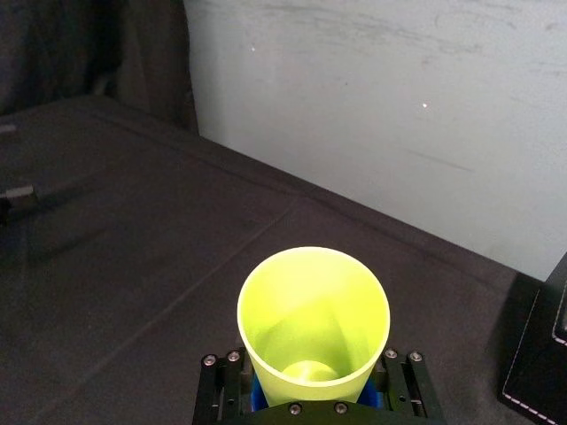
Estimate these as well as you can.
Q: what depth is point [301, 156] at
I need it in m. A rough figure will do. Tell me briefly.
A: Point [301, 156] appears at a camera distance of 0.83m.
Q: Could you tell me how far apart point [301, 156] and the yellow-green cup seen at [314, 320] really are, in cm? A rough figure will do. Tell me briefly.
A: The vector from point [301, 156] to the yellow-green cup seen at [314, 320] has a length of 69cm.
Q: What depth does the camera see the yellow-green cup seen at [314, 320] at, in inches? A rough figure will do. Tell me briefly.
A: From the viewpoint of this photo, the yellow-green cup seen at [314, 320] is 7in away.
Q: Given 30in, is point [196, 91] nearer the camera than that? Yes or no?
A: no
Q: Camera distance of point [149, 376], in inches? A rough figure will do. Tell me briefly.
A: Seen from the camera, point [149, 376] lies at a depth of 11in.
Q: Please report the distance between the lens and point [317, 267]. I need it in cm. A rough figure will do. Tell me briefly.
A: The estimated depth of point [317, 267] from the camera is 17cm.
